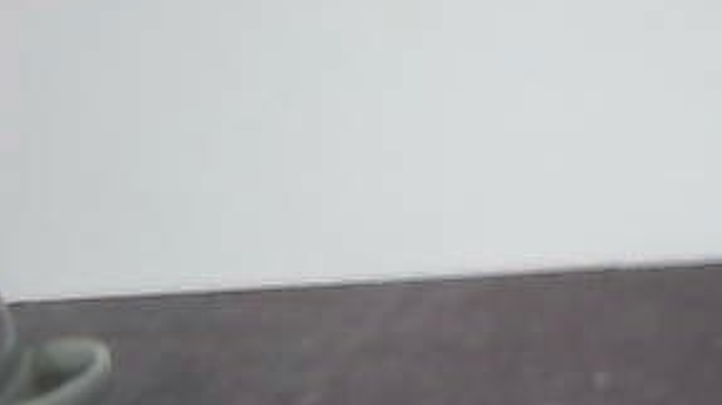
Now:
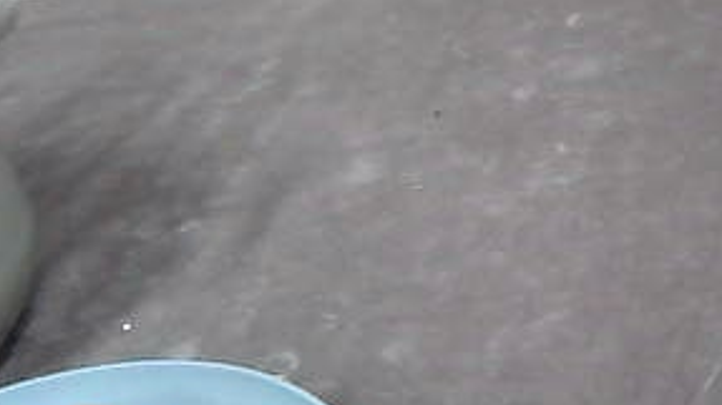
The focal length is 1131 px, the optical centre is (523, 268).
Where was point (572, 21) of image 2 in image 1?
[601, 380]
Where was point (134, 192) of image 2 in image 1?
out of view
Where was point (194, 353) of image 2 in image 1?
out of view
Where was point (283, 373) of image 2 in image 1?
out of view
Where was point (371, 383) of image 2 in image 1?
out of view
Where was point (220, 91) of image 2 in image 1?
out of view
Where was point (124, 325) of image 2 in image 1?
out of view
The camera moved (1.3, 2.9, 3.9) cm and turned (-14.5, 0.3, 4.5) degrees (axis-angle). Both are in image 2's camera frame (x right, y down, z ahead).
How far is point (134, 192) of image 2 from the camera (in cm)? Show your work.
Match in image 1: out of view, so can't triangulate
Estimated depth ≈ 51.3 cm
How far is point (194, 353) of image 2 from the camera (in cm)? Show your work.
Match in image 1: out of view, so can't triangulate
Estimated depth ≈ 39.4 cm
